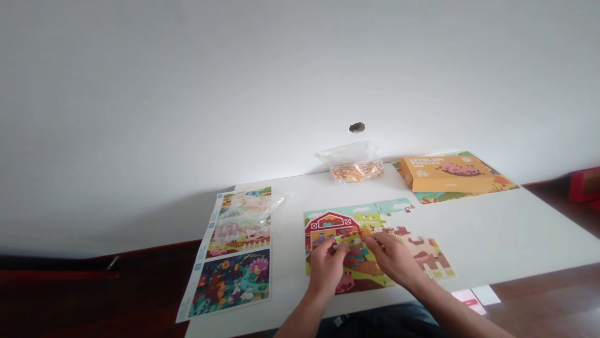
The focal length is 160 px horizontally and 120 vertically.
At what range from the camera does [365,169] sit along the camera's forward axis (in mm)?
487

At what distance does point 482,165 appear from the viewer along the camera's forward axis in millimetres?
371

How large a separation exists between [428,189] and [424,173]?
64 mm

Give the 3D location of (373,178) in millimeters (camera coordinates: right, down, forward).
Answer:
(236, 41, 484)

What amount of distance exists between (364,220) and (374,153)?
262mm

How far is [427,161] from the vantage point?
43.3 centimetres

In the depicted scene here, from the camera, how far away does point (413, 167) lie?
0.428m

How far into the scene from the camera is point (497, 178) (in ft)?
1.258

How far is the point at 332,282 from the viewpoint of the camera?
0.883ft

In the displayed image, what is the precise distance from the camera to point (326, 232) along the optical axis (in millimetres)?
412

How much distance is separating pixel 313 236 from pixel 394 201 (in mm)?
256

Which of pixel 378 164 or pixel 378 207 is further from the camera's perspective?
pixel 378 164

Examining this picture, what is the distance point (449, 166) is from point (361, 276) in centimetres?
44.5

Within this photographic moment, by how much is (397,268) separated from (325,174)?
375 mm

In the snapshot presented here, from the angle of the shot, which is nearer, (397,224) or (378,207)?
(397,224)

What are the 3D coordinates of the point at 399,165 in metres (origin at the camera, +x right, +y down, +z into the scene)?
(0.351, -0.019, 0.514)

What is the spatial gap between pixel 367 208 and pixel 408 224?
113mm

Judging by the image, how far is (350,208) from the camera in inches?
17.50

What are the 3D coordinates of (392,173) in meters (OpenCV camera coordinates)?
(0.314, 0.019, 0.497)

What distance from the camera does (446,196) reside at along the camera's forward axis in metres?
0.390
